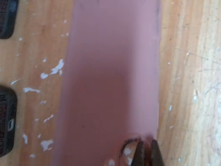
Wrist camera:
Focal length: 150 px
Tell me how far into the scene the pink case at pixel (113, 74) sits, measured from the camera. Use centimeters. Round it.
About 14 cm.
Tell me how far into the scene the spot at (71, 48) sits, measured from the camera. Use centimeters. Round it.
About 16 cm.
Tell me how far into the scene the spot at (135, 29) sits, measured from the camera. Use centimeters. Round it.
About 13 cm.
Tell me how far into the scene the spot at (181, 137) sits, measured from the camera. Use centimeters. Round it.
About 12 cm.
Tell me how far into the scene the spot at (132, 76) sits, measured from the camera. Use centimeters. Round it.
About 13 cm.
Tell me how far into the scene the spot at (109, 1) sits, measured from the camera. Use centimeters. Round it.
About 13 cm.
